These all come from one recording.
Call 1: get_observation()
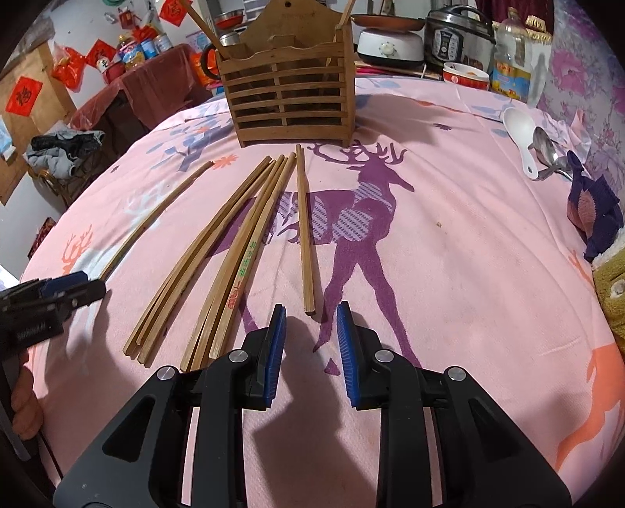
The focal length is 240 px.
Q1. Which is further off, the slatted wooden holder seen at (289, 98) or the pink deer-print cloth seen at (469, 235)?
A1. slatted wooden holder

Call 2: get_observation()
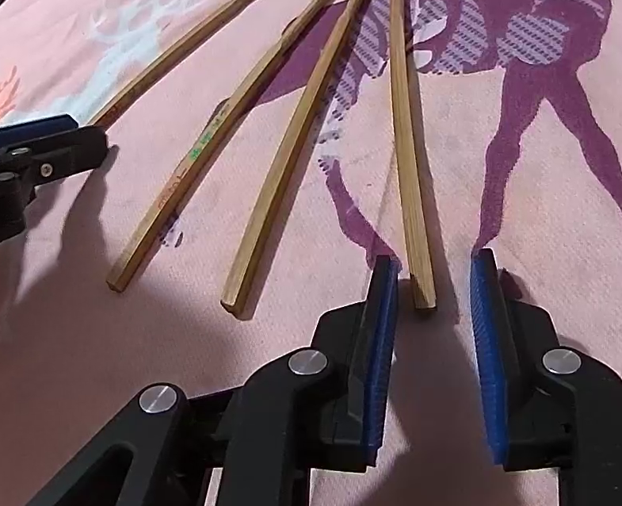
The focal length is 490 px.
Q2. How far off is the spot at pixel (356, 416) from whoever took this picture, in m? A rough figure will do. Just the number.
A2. 0.08

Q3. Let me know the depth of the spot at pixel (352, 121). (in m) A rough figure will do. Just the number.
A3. 0.16

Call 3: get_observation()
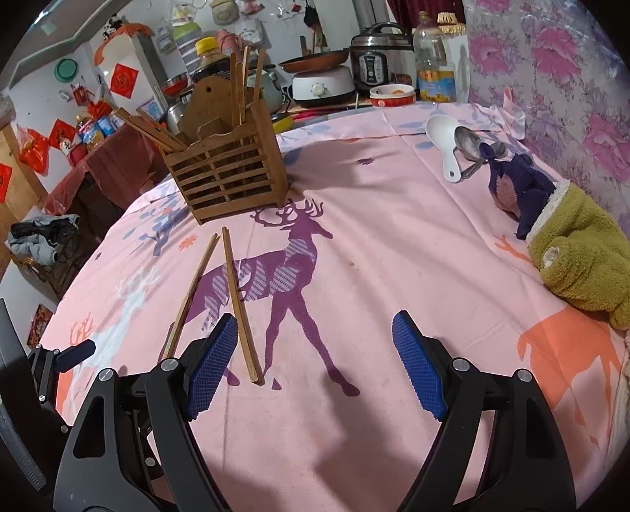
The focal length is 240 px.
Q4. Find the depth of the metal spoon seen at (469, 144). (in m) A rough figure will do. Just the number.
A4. 0.29

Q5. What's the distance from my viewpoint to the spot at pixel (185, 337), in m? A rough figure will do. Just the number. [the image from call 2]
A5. 0.15

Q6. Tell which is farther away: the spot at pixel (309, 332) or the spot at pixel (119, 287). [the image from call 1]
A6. spot at pixel (119, 287)

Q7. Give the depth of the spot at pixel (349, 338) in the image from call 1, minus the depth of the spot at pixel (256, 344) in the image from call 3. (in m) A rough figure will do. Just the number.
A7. -0.08

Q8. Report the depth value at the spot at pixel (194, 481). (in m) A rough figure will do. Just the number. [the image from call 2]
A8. 0.08

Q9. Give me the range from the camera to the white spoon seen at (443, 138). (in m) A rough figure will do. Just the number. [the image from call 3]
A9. 0.33

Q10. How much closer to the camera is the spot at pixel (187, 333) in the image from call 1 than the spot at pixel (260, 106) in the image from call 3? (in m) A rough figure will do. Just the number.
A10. 0.13

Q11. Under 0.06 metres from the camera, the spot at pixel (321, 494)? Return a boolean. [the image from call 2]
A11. false

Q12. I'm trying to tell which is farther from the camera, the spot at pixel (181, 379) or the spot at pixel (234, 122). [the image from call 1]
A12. spot at pixel (234, 122)

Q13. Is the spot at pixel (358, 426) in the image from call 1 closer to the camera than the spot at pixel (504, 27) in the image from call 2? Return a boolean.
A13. true

